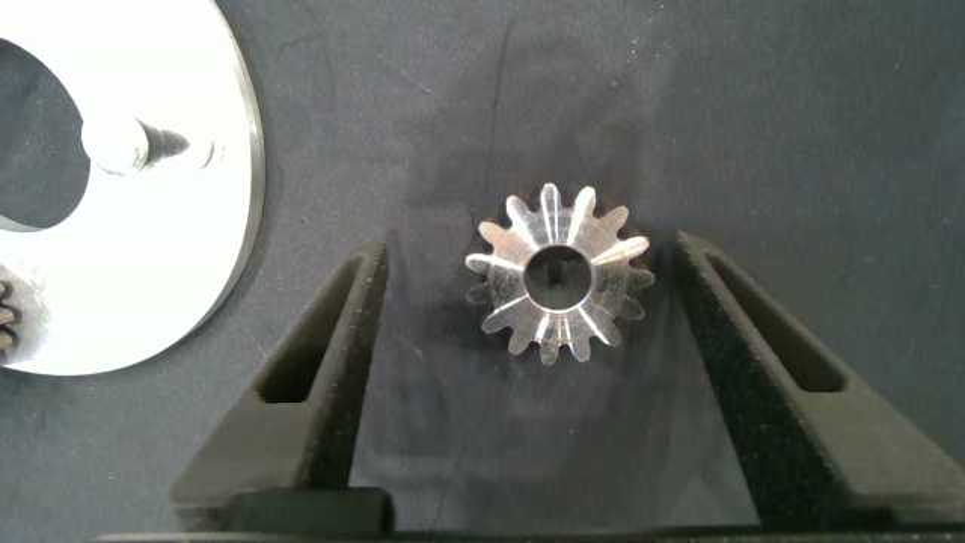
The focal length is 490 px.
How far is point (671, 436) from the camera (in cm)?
14.2
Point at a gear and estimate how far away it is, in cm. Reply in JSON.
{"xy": [558, 270], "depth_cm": 12.2}
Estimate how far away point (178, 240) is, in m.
0.135
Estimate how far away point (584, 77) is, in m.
0.119
